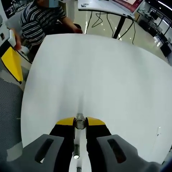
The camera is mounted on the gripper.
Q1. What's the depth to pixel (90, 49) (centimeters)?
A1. Approximately 26.3 centimeters.

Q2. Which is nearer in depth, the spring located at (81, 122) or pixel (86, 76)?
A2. Going with the spring located at (81, 122).

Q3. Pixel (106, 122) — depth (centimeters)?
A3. Roughly 18.8 centimeters.

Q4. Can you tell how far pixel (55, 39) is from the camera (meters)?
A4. It's about 0.268 meters away.

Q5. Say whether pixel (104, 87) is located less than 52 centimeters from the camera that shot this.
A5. Yes.

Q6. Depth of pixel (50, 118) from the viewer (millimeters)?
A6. I'd say 175 millimeters.

